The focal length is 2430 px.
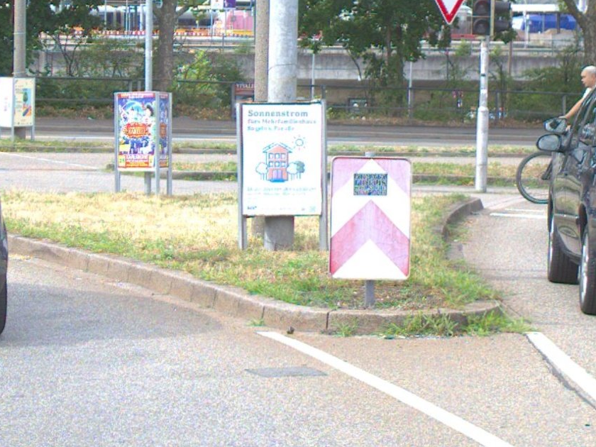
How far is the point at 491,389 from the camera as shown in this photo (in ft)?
41.6

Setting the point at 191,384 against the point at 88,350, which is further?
the point at 88,350

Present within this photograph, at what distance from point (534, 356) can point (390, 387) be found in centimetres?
178

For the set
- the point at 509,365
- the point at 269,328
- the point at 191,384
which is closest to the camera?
the point at 191,384

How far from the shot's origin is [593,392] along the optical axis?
12761 mm

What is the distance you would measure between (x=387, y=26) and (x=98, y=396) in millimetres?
49401

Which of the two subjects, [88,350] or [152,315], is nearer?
[88,350]

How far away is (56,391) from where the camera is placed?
12.5 m

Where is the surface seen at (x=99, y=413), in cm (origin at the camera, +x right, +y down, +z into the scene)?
(-94, 90, 1157)

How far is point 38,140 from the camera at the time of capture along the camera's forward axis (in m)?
43.5

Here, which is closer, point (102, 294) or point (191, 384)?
point (191, 384)

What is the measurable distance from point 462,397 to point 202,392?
131cm

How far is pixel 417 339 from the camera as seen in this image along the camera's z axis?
14.8 meters

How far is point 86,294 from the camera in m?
17.5

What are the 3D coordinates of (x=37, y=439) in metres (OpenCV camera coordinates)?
(-1.14, 0.94, 10.66)

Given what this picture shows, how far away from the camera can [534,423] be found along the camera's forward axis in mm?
11452

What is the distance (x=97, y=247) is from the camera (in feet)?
64.7

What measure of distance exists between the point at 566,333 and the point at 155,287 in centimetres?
375

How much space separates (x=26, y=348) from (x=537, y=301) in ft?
16.3

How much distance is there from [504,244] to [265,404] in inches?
490

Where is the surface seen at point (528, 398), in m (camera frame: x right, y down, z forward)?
(1.16, 0.87, 12.38)

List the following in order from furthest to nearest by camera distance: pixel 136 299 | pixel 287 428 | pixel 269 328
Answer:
pixel 136 299 → pixel 269 328 → pixel 287 428

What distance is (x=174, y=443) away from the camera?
35.4 ft
